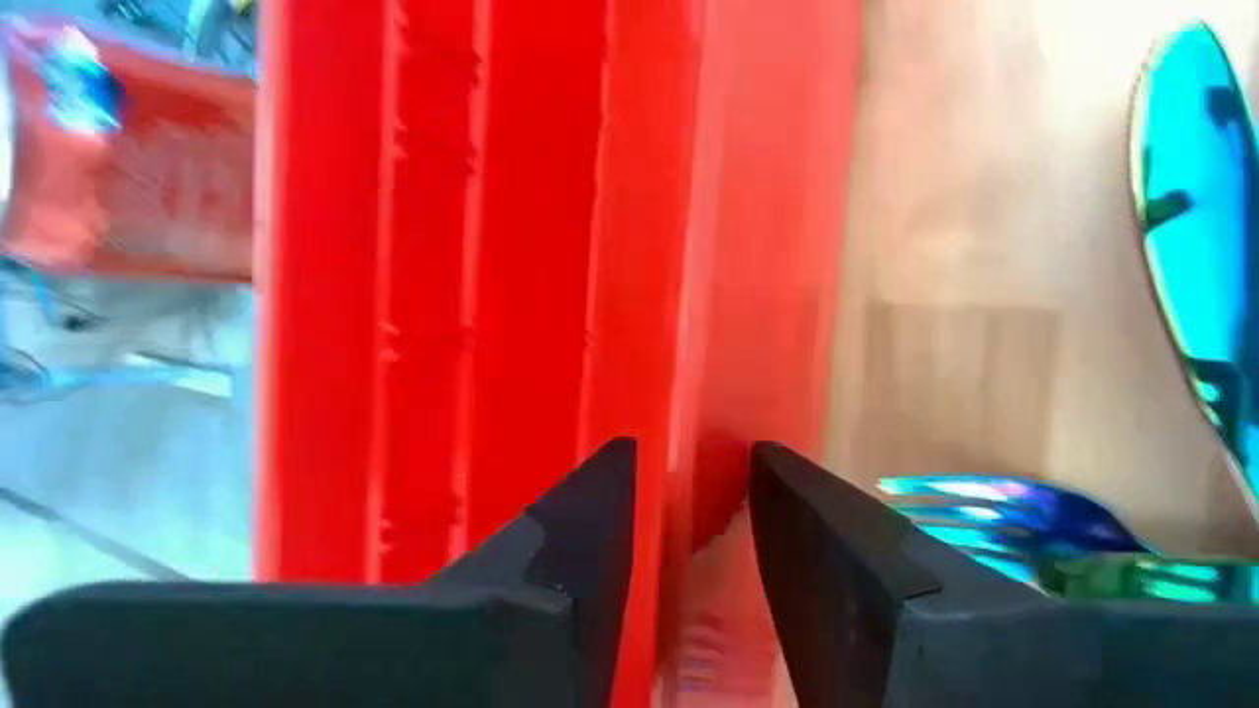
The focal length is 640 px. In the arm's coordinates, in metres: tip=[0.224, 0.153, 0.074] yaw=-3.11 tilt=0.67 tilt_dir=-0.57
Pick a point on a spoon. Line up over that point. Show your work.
Spoon: pixel (1195, 217)
Spot straight below the gripper: (829, 431)
Offset right in the picture ~ 0.074 m
Offset up in the picture ~ 0.045 m
Picture right, in the arm's axes = (cos(yaw), sin(yaw)) = (cos(-3.11), sin(-3.11)) = (-1.000, -0.032)
Picture up, in the arm's axes = (-sin(yaw), cos(yaw)) = (0.032, -1.000)
Move = offset right * picture right + offset up * picture up = 0.074 * (-1.000, -0.032) + 0.045 * (0.032, -1.000) = (-0.073, -0.047) m
Target = tip + move = (0.224, 0.153) + (-0.073, -0.047) = (0.151, 0.106) m
Length of the move = sqrt((-0.073)**2 + (-0.047)**2) = 0.087 m
Lined up before moving (within 0.02 m)? 0.087 >= 0.02, so no
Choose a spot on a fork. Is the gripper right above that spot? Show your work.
Fork: pixel (1008, 520)
Spot straight below the gripper: (829, 431)
Offset right in the picture ~ 0.042 m
Offset up in the picture ~ -0.018 m
Picture right, in the arm's axes = (cos(yaw), sin(yaw)) = (cos(-3.11), sin(-3.11)) = (-1.000, -0.032)
Picture up, in the arm's axes = (-sin(yaw), cos(yaw)) = (0.032, -1.000)
Move = offset right * picture right + offset up * picture up = 0.042 * (-1.000, -0.032) + (-0.018) * (0.032, -1.000) = (-0.043, 0.017) m
Target = tip + move = (0.224, 0.153) + (-0.043, 0.017) = (0.181, 0.170) m
Length of the move = sqrt((-0.043)**2 + 0.017**2) = 0.046 m
Lined up (within 0.02 m)? 0.046 >= 0.02, so no
